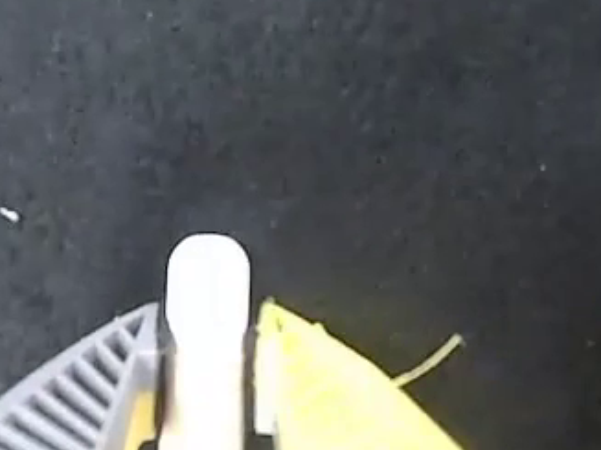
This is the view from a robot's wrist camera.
### What's the depth of point (449,83) in this frame, in mm?
144 millimeters

### How far off is point (61,100) from whoever took this picture, in mm?
139 millimeters

### What's the distance from my viewpoint to point (114,39), in mm?
139 millimeters

### Give the depth of point (513,388) relative to the camera. Measure in mm.
149 millimeters

### Compute the depth of point (598,302) in camera coordinates. Measure in mm.
149 millimeters

